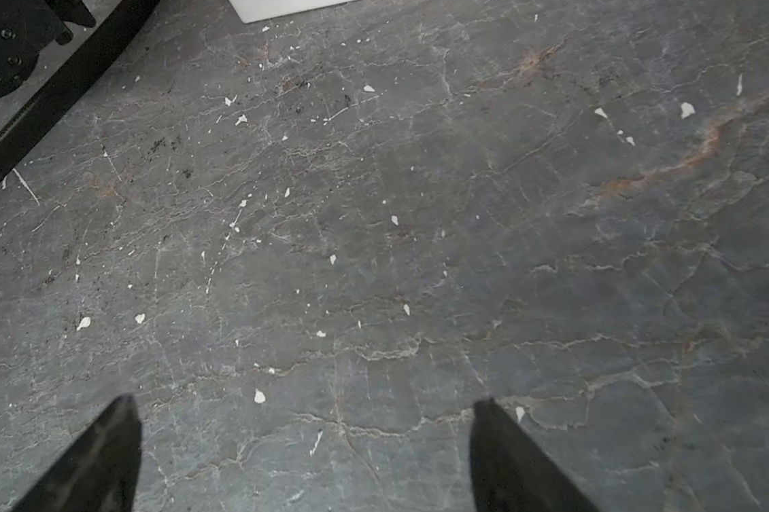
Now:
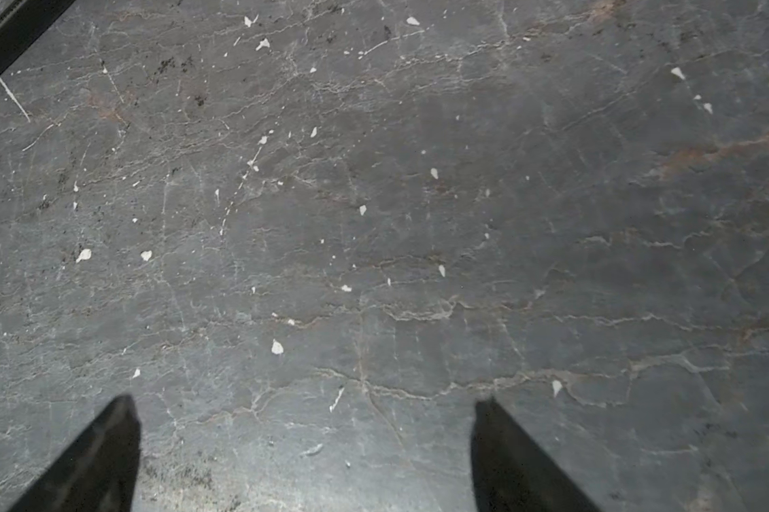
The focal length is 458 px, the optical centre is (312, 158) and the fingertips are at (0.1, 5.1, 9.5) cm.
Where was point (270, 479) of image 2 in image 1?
out of view
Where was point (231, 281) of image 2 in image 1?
[216, 336]
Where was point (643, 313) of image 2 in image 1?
[593, 334]
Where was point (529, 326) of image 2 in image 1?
[489, 355]
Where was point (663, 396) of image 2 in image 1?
[620, 414]
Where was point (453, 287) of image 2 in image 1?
[418, 324]
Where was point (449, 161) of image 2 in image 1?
[407, 208]
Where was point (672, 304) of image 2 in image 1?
[618, 323]
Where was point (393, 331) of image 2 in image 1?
[365, 371]
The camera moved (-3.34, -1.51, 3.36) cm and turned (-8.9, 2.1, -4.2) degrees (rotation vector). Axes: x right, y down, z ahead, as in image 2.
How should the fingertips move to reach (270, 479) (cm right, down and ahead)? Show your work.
Match in image 1: out of view, so can't triangulate
Depth ≈ 26.7 cm
Right of the camera ≈ -2.5 cm
Down from the camera ≈ 17.5 cm
Offset = (right, down, depth) - fingertips = (-2.5, 17.5, 26.7) - (0.1, 5.1, 9.5) = (-2.6, 12.4, 17.2) cm
Between the fingers? no
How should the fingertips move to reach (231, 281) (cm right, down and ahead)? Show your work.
Match in image 1: (216, 336)
Lens distortion: small
Corrected for the turn = (216, 336) rotated by (8.9, -2.1, 4.2) degrees = (193, 252)
Parallax in x = 193 - 231 = -38 px
Pixels from centre = 193 - 312 = -119 px
Depth = (focal length × move right - pixels from centre × move ahead) / parallax = (458 × (-3.34) - (-119) × 3.36) / (-38) = (-1529.72 - (-399.84)) / (-38) = -1129.88 / (-38) = 29.7 cm
Right of the camera ≈ -5.3 cm
Down from the camera ≈ 7.4 cm
Offset = (right, down, depth) - fingertips = (-5.3, 7.4, 29.7) - (0.1, 5.1, 9.5) = (-5.4, 2.3, 20.2) cm
Between the fingers? no
